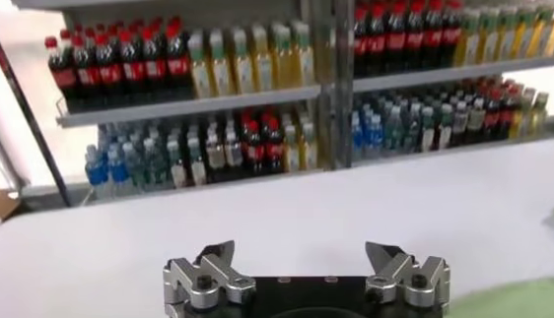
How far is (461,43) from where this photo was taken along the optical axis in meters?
1.188

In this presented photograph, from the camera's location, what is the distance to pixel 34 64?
149.0 centimetres

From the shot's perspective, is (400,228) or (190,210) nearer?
(400,228)

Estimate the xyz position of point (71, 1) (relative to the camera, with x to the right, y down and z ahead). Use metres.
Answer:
(-0.594, -0.455, 0.954)

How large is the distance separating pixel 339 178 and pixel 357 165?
0.826 metres

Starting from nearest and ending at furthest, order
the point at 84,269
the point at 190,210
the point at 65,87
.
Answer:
the point at 84,269 < the point at 190,210 < the point at 65,87

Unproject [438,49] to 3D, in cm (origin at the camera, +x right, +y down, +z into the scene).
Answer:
(58.8, -39.8, 118.4)

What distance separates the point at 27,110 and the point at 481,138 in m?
1.640

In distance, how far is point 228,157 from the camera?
3.987ft

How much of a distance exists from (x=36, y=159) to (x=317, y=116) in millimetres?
1536

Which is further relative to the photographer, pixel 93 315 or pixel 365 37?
pixel 365 37

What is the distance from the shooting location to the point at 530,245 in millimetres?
334

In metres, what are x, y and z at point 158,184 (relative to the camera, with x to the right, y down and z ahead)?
(-0.449, 0.098, 1.233)

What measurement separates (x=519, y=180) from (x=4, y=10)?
1.877 metres

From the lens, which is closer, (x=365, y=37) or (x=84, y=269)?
(x=84, y=269)

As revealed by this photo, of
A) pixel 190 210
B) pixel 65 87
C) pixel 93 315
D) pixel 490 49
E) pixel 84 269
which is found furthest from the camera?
pixel 490 49

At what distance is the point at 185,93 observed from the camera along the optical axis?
3.672 feet

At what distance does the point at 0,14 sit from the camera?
1.402 meters

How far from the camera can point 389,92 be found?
1410 mm

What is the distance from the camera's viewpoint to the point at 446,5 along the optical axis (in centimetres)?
116.3

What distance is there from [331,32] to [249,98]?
13.34 inches

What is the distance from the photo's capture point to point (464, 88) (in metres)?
1.423

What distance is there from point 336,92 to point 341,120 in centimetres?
10.0
